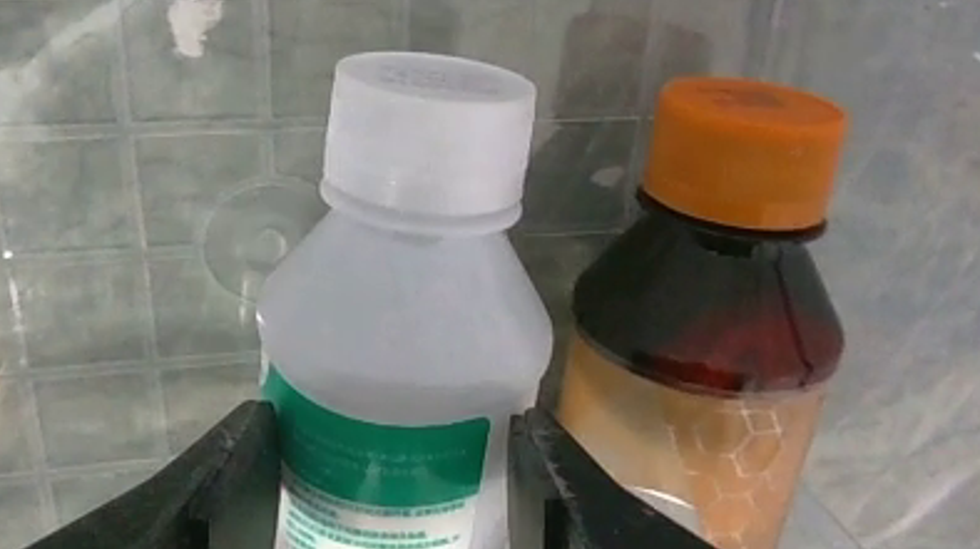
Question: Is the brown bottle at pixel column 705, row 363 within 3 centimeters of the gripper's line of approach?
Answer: No.

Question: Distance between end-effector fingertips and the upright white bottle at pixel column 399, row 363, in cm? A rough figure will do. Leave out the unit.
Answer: 2

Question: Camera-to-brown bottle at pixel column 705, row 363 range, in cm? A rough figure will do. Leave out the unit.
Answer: 15

